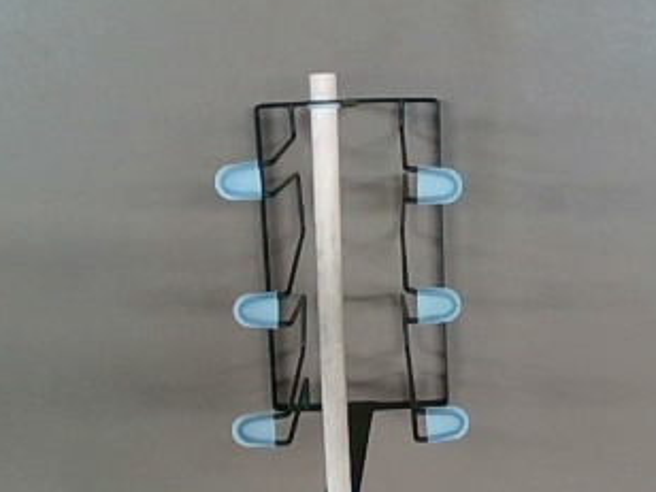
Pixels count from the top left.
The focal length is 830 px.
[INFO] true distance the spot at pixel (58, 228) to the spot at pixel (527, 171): 34.4 centimetres
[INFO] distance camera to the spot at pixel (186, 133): 60.4 centimetres
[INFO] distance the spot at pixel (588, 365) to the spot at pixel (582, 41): 23.6 centimetres
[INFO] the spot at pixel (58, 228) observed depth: 62.6 centimetres
